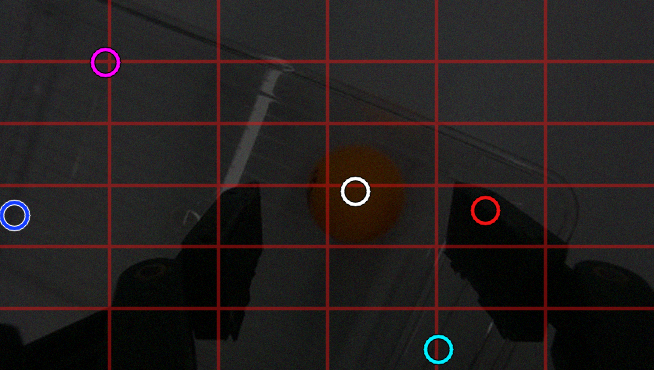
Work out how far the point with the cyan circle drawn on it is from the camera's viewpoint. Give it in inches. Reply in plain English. From the viewpoint of this photo, the point with the cyan circle drawn on it is 6.8 in away.
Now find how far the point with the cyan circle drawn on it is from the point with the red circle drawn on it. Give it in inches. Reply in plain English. The segment joining the point with the red circle drawn on it and the point with the cyan circle drawn on it has a length of 4.7 in.
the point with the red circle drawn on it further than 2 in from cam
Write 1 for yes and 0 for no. 1
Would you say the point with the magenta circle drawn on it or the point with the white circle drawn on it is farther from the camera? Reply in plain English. Of the point with the magenta circle drawn on it and the point with the white circle drawn on it, the one farther from the camera is the point with the magenta circle drawn on it.
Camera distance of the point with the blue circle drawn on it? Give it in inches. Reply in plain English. From the viewpoint of this photo, the point with the blue circle drawn on it is 7.9 in away.
